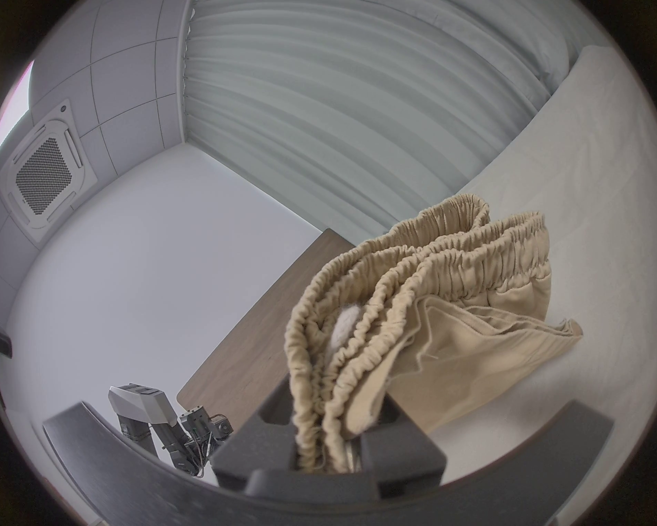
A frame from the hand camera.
Operator: Looking at this photo, what's the depth of the spot at (204,222)? Reply in plain English.
Robot: Looks like 45.8 inches.
Operator: Give me the depth of the spot at (183,323). Reply in plain English.
Robot: It's 32.0 inches away.
Operator: Which is the more distant of the spot at (319,100) and the spot at (239,165)? Reply in plain English.
Robot: The spot at (239,165), I'd say.
Operator: Can you tell how far the spot at (225,331) is from the camera? Reply in plain English.
Robot: I'd estimate 34.6 inches.
